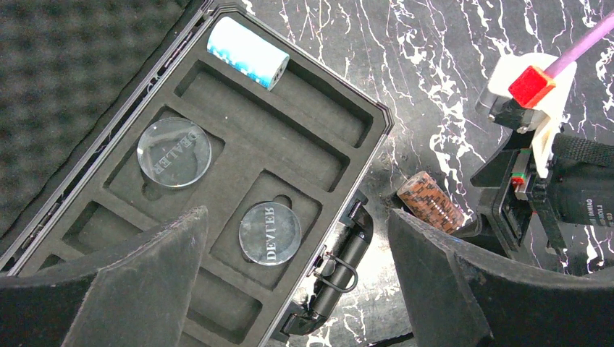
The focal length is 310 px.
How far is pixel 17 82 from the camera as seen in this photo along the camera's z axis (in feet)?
0.760

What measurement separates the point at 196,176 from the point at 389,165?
0.216m

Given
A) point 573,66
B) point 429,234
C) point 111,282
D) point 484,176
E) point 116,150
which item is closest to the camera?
point 111,282

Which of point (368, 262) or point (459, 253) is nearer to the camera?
point (459, 253)

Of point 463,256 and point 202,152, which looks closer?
point 463,256

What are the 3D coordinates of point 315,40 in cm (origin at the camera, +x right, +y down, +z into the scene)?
(1.7, -16.1, 36.9)

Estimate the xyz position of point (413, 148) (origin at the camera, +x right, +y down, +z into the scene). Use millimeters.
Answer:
(135, -34, 376)

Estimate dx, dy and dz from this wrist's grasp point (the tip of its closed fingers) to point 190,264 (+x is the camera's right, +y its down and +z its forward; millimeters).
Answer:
(-43, 18, -23)

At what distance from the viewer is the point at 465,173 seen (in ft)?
1.262

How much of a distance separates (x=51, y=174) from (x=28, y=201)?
1.07 inches

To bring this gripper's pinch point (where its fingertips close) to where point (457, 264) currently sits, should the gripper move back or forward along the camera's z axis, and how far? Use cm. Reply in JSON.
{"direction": "back", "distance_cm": 6.5}

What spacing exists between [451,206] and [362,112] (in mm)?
140

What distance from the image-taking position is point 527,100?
180 mm

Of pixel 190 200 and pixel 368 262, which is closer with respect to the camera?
pixel 190 200

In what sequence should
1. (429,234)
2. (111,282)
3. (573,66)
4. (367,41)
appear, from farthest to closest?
(367,41) > (573,66) > (429,234) > (111,282)

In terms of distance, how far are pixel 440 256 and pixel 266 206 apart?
210 mm

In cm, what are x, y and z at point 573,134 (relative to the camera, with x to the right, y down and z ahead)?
(37.0, -5.8, 41.9)

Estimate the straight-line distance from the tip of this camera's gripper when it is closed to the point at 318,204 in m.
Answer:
0.152

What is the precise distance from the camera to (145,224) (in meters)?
0.265

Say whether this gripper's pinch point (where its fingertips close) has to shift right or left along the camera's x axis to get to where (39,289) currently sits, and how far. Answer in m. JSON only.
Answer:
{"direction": "left", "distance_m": 0.044}

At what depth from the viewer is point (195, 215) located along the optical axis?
0.133 m

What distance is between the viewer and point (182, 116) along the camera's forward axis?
283 mm

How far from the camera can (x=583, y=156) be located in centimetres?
21.5

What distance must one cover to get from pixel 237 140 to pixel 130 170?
99mm

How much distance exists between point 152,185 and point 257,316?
0.150 m

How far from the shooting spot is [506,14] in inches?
16.63

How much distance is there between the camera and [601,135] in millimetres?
428
